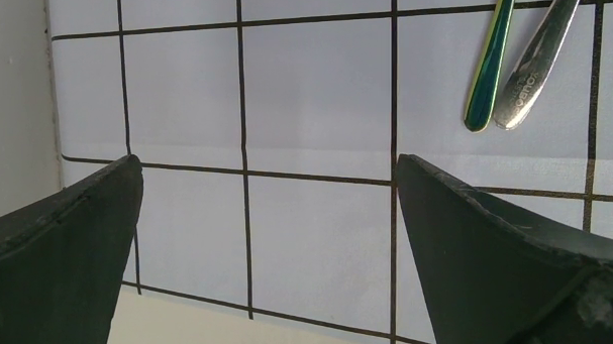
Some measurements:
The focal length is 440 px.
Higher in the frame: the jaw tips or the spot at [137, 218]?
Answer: the jaw tips
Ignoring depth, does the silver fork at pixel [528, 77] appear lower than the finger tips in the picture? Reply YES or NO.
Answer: NO
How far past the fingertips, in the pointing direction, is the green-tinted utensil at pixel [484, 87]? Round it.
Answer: 5 cm
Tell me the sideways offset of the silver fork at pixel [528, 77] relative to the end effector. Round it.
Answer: 11 cm right
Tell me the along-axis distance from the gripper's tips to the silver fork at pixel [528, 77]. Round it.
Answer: 5 cm
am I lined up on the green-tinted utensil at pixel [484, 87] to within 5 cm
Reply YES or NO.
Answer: NO
